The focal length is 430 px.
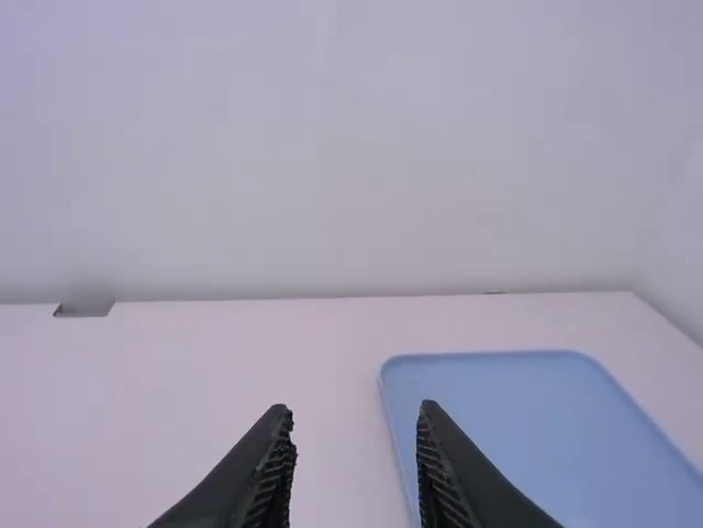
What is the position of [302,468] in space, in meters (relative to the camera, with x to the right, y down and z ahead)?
(-0.044, 0.173, 0.375)

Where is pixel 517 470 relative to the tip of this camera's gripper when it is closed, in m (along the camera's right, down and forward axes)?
(0.147, 0.145, 0.288)

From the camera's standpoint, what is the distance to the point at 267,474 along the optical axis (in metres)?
0.076

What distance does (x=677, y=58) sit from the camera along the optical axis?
0.519m

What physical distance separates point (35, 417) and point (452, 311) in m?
0.484

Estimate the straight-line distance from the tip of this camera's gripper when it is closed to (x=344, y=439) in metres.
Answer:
0.333

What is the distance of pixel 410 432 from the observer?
0.412 m

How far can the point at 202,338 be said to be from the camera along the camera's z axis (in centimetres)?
51.4

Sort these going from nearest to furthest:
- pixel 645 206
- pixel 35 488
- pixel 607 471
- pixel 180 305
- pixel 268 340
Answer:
1. pixel 35 488
2. pixel 607 471
3. pixel 268 340
4. pixel 180 305
5. pixel 645 206

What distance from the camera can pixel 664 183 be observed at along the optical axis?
606 millimetres

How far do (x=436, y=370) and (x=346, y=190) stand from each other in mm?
247

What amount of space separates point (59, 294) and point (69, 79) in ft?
0.919

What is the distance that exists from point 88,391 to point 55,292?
0.213m

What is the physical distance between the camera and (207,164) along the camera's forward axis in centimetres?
51.6

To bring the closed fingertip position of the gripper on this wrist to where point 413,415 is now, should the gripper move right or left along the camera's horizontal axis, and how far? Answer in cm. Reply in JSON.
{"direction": "right", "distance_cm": 6.0}

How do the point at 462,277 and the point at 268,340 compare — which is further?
the point at 462,277

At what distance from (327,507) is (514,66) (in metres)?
0.502

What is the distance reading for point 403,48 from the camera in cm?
47.7

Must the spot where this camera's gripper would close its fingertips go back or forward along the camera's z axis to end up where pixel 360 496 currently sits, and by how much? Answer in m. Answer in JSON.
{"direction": "forward", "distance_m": 0.260}

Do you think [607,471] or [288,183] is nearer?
[607,471]

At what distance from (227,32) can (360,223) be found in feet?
0.884

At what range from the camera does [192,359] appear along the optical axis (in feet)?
1.585

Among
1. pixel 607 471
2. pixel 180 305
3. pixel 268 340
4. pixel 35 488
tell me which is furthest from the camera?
pixel 180 305

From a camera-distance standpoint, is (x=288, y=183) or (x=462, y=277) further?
(x=462, y=277)

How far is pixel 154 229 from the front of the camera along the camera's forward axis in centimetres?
54.8

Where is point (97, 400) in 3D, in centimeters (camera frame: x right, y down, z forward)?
(-25.3, 13.0, 42.2)

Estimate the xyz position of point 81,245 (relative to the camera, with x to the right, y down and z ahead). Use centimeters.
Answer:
(-34.7, -3.0, 54.7)
